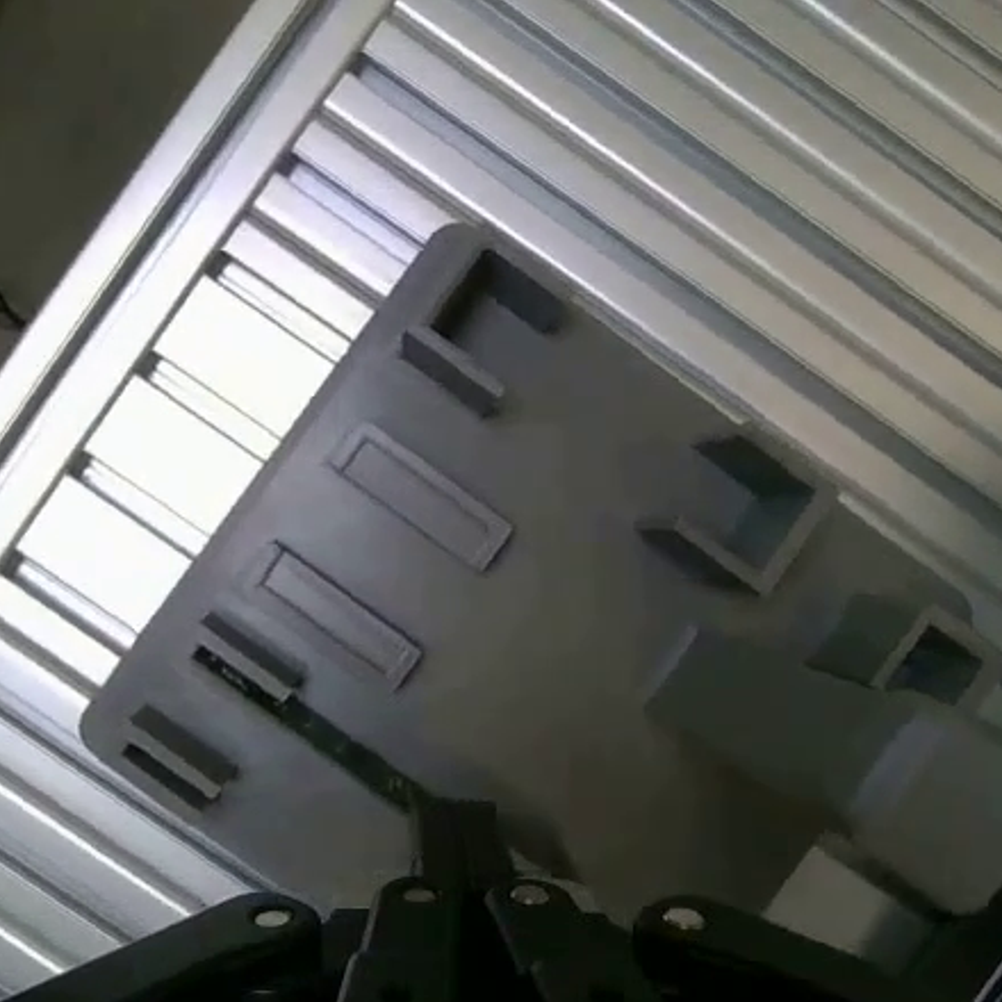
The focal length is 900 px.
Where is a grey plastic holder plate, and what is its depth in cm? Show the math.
Position in the image: (502, 518)
Edges: (263, 471), (799, 861)
Span in pixels = √((799 - 263)² + (861 - 471)²) = 663 px
Actual span ≈ 21.6 cm
Distance = focal length × actual span / span in pixels = 900 × 21.6 / 663 = 29.3 cm
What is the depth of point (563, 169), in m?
0.293
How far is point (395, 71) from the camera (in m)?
0.293
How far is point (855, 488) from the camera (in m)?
0.295
